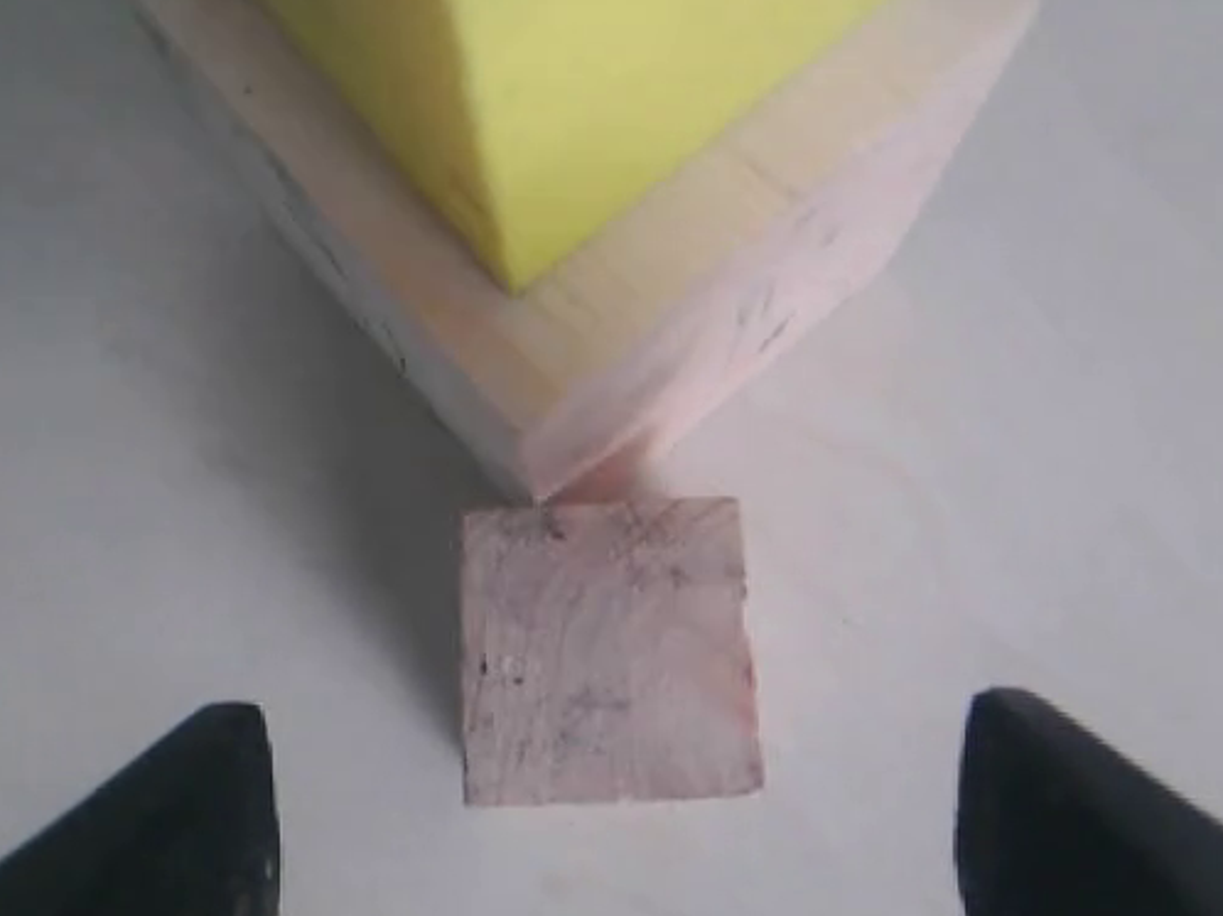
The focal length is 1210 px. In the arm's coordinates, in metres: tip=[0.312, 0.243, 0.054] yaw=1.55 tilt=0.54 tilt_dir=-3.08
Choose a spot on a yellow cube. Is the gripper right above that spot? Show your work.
Yellow cube: pixel (539, 55)
Going straight down, the gripper lands at: (622, 762)
Error right in the picture ≈ -0.006 m
Error up in the picture ≈ 0.056 m
Picture right, in the arm's axes = (cos(yaw), sin(yaw)) = (cos(1.55), sin(1.55)) = (0.021, 1.000)
Picture up, in the arm's axes = (-sin(yaw), cos(yaw)) = (-1.000, 0.021)
Move = error right · picture right + error up · picture up = -0.006 · (0.021, 1.000) + 0.056 · (-1.000, 0.021) = (-0.056, -0.005) m
New position = tip + move = (0.312, 0.243) + (-0.056, -0.005) = (0.256, 0.238) m
Distance to move = √((-0.056)² + (-0.005)²) = 0.056 m
Lined up (within 0.02 m)? 0.056 ≥ 0.02, so no
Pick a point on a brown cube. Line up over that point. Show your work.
Brown cube: pixel (610, 669)
Going straight down, the gripper lands at: (622, 762)
Error right in the picture ≈ -0.002 m
Error up in the picture ≈ 0.012 m
Picture right, in the arm's axes = (cos(yaw), sin(yaw)) = (cos(1.55), sin(1.55)) = (0.021, 1.000)
Picture up, in the arm's axes = (-sin(yaw), cos(yaw)) = (-1.000, 0.021)
Move = error right · picture right + error up · picture up = -0.002 · (0.021, 1.000) + 0.012 · (-1.000, 0.021) = (-0.012, -0.002) m
New position = tip + move = (0.312, 0.243) + (-0.012, -0.002) = (0.300, 0.241) m
Distance to move = √((-0.012)² + (-0.002)²) = 0.012 m
Lined up already (within 0.02 m)? 0.012 < 0.02, so yes
